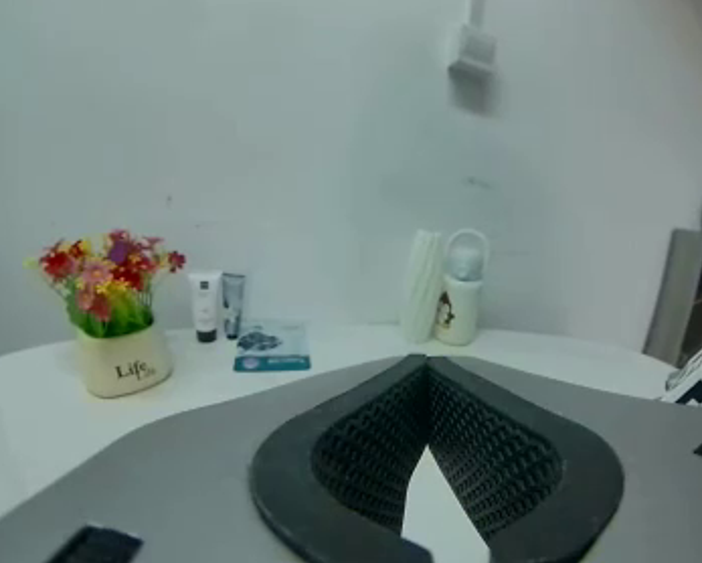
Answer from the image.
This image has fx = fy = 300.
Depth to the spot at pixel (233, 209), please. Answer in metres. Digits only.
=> 0.532
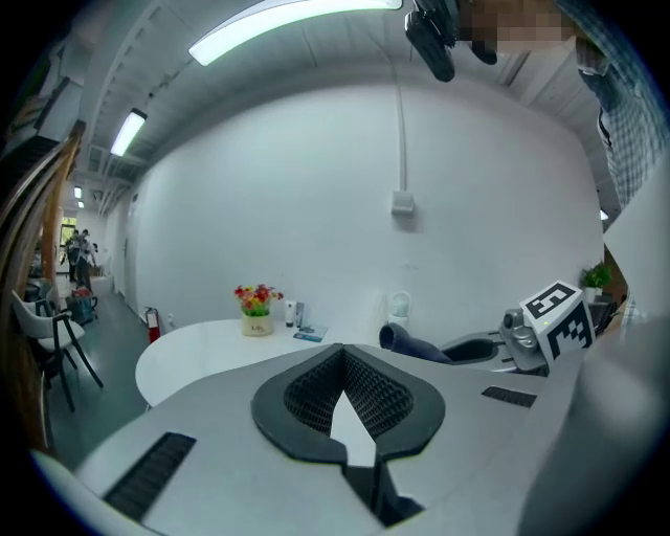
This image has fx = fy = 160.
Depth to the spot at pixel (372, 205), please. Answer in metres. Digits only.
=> 0.655
